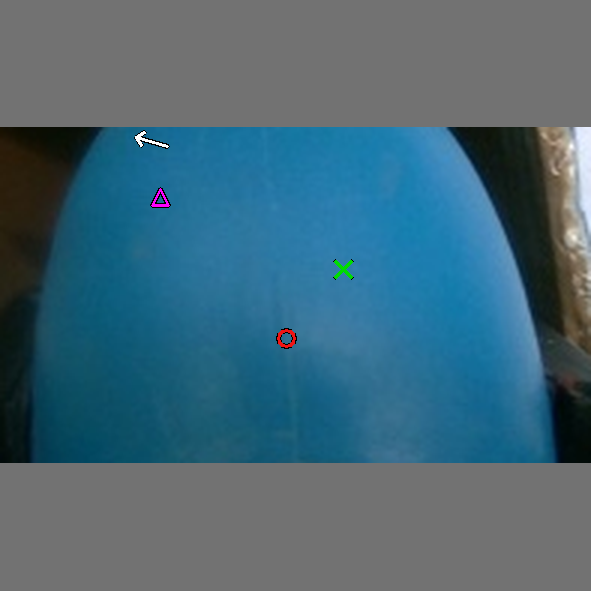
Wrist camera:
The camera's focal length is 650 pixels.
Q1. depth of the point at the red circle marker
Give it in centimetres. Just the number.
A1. 6.9

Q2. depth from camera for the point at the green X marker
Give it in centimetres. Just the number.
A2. 7.2

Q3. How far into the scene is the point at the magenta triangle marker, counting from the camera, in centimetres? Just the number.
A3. 7.5

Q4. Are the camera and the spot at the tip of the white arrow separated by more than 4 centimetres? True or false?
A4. true

